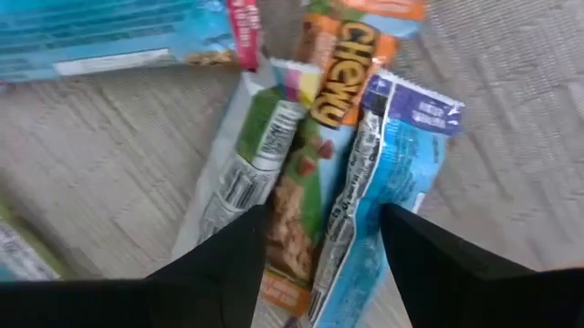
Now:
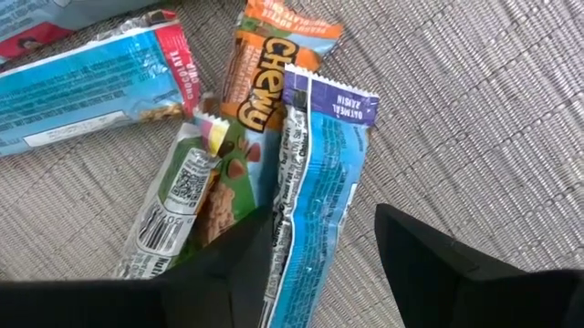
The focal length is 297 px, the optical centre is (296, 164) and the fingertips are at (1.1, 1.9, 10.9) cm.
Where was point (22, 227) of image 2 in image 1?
[40, 153]
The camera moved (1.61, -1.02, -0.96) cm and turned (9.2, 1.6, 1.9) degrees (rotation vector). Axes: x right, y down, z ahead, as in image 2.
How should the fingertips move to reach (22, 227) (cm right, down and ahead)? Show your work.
Match in image 1: (40, 153)
Lens distortion: small
Corrected for the turn = (40, 153) rotated by (-9.2, -1.6, -1.9) degrees = (23, 210)
Disparity in y = 210 - 227 = -17 px
Pixels from centre = 210 - 164 = 46 px
Depth = (focal length * move down - pixels from centre * move ahead) / disparity = (297 * (-1.02) - 46 * (-0.96)) / (-17) = (-302.94 - (-44.16)) / (-17) = -258.78 / (-17) = 15.2 cm
Right of the camera ≈ -14.2 cm
Down from the camera ≈ 3.3 cm
From the fingertips = (right, down, depth) - fingertips = (-14.2, 3.3, 15.2) - (1.1, 1.9, 10.9) = (-15.3, 1.4, 4.3) cm
Between the fingers? no
